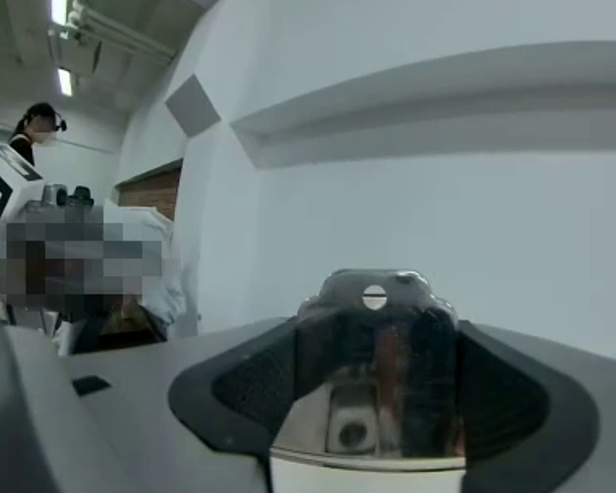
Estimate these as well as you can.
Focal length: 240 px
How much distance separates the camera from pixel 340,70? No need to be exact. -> 538 mm.
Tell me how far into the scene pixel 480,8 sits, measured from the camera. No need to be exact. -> 273 mm.
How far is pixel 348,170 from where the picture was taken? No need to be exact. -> 699 mm.
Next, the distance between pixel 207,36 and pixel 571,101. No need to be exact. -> 1252 mm.
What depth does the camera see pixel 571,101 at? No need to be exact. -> 263 mm.
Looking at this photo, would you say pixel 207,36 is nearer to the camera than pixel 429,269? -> No.
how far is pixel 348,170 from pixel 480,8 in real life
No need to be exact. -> 554 mm.
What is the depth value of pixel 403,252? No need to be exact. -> 578 mm.
